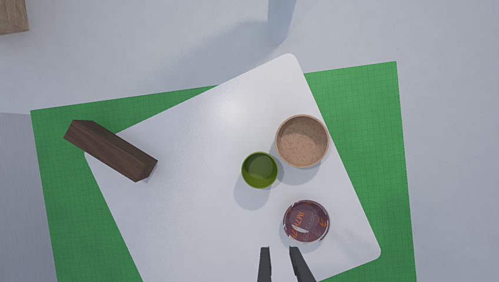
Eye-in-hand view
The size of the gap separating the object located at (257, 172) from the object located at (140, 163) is 156 mm.
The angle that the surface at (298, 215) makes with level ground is 0 deg.
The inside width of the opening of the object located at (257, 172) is 56 mm.
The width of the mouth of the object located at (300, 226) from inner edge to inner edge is 73 mm.
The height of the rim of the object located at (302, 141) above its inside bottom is 32 mm.
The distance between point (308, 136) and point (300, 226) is 161 mm.
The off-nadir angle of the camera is 4 deg.
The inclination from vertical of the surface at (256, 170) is 90 deg.
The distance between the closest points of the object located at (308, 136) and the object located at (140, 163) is 213 mm.
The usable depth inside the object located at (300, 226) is 18 mm.
